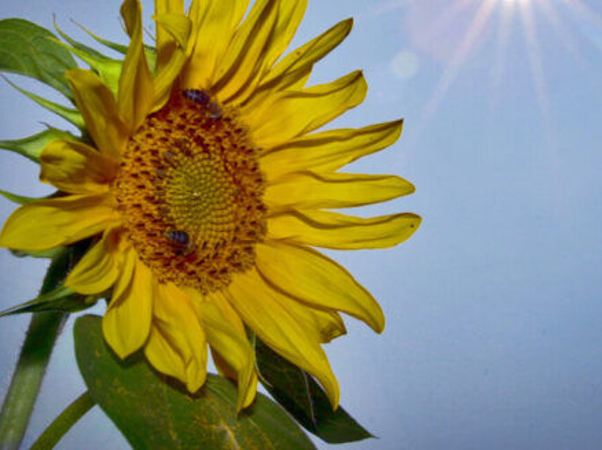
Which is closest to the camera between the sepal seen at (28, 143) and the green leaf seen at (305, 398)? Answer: sepal
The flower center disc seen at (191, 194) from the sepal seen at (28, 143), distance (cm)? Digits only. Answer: 9.0
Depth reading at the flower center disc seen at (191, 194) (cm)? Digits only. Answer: 43.3
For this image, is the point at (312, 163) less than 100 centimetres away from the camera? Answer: yes
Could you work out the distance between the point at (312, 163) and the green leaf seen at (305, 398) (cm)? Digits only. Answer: 9.9
